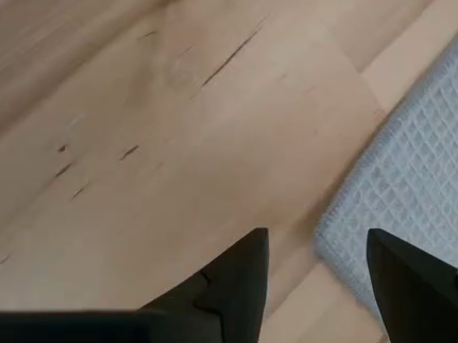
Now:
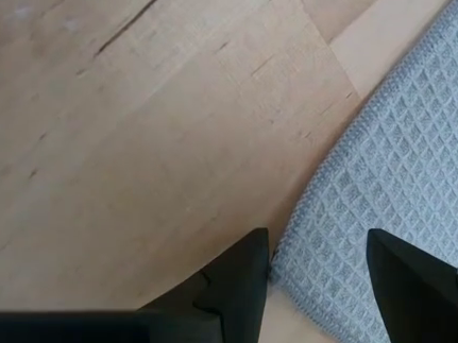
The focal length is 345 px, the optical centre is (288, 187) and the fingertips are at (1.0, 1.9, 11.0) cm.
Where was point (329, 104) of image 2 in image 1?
[361, 118]
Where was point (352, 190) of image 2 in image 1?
[382, 182]
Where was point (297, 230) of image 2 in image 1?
[337, 210]
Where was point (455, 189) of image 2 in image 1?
out of view
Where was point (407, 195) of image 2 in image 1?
[428, 190]
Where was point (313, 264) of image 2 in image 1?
[350, 241]
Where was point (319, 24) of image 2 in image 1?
[353, 58]
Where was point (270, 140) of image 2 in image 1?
[316, 143]
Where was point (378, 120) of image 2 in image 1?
[402, 128]
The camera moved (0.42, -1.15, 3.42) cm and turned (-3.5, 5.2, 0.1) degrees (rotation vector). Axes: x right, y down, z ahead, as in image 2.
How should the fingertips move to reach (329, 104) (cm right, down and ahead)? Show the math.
Match in image 1: (361, 118)
Lens distortion: small
With the camera's turn undone = (361, 118) rotated by (3.5, -5.2, -0.1) degrees = (329, 97)
Parallax in y = 97 - 104 = -7 px, too small to triangulate
Depth ~ 11.4 cm
Right of the camera = (x - centre x) * depth / focal length = (329 - 288) * 11.4 / 345 = 1.4 cm
Down from the camera = (y - centre y) * depth / focal length = (104 - 187) * 11.4 / 345 = -2.7 cm
Offset = (right, down, depth) - fingertips = (1.4, -2.7, 11.4) - (1.0, 1.9, 11.0) = (0.4, -4.6, 0.4) cm
Would the fingertips close on that exact spot? no
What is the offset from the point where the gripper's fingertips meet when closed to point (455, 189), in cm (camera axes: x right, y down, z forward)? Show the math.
Match in image 1: out of view, so can't triangulate
Depth ~ 15.3 cm
Right of the camera = (x - centre x) * depth / focal length = (455 - 288) * 15.3 / 345 = 7.4 cm
Down from the camera = (y - centre y) * depth / focal length = (189 - 187) * 15.3 / 345 = 0.1 cm
Offset = (right, down, depth) - fingertips = (7.4, 0.1, 15.3) - (1.0, 1.9, 11.0) = (6.4, -1.8, 4.3) cm
Would the fingertips close on that exact spot? no
